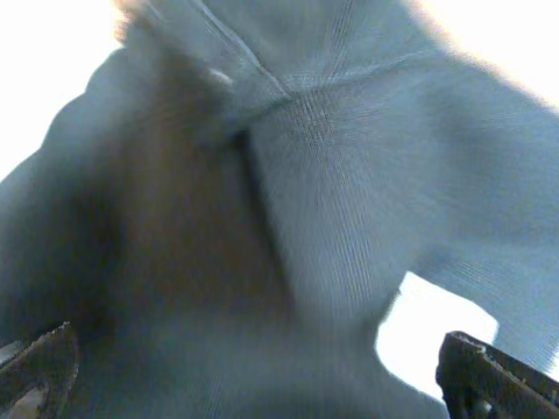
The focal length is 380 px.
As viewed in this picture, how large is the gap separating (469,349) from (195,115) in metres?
0.194

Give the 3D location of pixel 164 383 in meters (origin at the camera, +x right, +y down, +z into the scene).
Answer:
(-0.055, 0.084, 0.178)

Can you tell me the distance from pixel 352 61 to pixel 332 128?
5.5 cm

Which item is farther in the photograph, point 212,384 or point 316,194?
point 316,194

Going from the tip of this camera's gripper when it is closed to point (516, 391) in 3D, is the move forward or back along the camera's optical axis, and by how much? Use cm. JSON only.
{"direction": "back", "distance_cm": 2.5}

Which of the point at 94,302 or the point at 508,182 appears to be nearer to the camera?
the point at 94,302

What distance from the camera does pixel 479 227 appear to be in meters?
0.271

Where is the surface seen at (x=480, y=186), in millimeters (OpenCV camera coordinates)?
(141, -16, 273)

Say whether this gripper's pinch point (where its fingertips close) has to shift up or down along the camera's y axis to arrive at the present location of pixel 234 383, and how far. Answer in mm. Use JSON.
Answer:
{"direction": "down", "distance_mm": 52}

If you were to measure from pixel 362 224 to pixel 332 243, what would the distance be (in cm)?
2.5

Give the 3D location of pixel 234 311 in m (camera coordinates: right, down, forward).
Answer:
(-0.024, 0.054, 0.201)

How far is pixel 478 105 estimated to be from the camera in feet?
0.913

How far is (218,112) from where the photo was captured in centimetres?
23.5

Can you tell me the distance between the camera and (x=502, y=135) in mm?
278

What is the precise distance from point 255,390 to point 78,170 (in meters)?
0.146

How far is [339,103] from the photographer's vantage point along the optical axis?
0.849ft

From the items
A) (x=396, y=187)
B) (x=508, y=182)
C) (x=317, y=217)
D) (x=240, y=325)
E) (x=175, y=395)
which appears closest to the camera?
(x=175, y=395)

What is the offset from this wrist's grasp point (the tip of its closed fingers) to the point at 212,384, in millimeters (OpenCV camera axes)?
(-27, 52, 88)

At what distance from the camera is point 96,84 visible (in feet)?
0.669

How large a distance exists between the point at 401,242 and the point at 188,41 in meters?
0.185

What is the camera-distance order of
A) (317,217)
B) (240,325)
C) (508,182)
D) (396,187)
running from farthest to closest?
(508,182)
(396,187)
(317,217)
(240,325)

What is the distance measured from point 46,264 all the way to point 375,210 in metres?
0.187

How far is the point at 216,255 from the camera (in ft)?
0.693

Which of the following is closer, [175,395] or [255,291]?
[175,395]

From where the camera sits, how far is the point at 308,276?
0.215m

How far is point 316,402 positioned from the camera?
0.613ft

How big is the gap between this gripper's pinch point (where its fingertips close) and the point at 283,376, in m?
0.109
